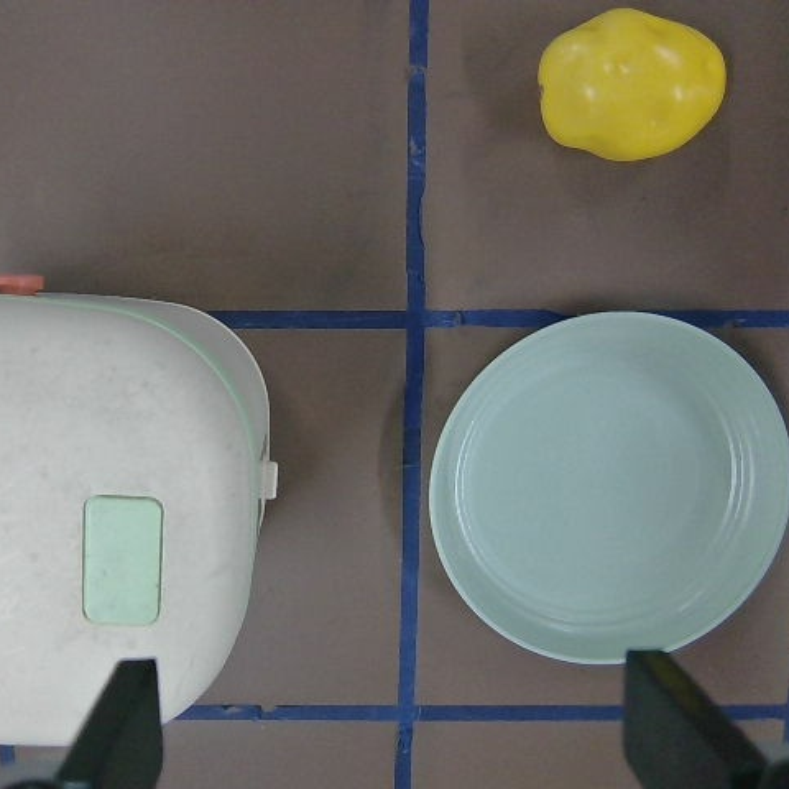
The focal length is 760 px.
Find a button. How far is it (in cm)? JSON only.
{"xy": [124, 526], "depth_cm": 25.4}
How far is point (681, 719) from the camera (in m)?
0.124
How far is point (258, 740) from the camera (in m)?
0.468
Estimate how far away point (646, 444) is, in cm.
43.3
